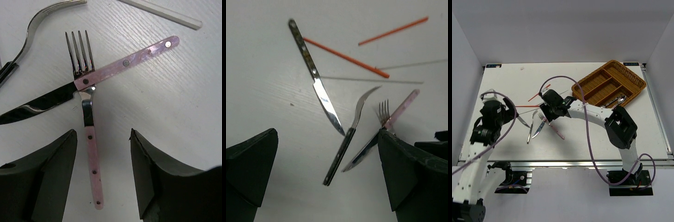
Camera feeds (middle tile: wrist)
The dark-handled knife at column 314, row 76 lies to the gripper's left.
For alignment with the dark-handled fork at column 348, row 139, the direction of travel is right.
Projected onto the approach axis, the distance from the fingertips to the dark-handled knife at column 314, row 76 comes to 18.0 cm.
